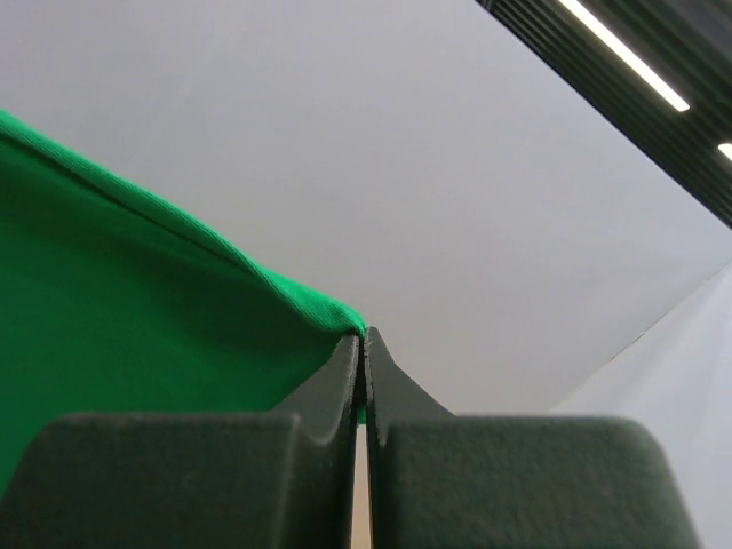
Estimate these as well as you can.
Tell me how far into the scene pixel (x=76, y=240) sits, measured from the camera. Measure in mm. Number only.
147
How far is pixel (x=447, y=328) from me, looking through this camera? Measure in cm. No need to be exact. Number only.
76
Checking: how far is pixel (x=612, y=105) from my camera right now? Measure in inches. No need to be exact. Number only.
104
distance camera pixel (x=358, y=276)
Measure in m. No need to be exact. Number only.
0.77
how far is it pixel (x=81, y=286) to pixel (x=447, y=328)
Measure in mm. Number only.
662
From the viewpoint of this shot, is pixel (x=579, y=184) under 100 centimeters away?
yes
